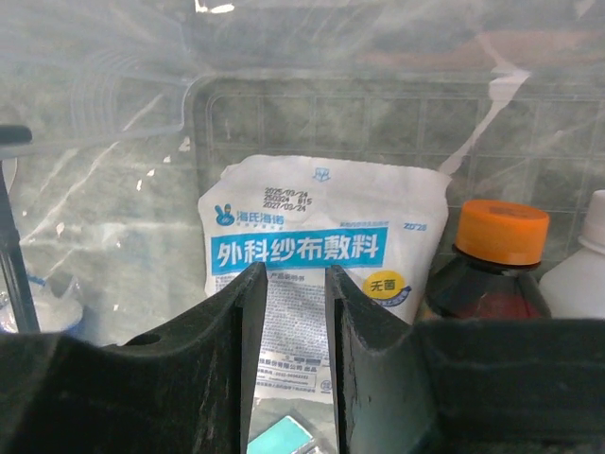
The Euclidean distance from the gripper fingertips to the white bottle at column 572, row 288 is 10 centimeters.
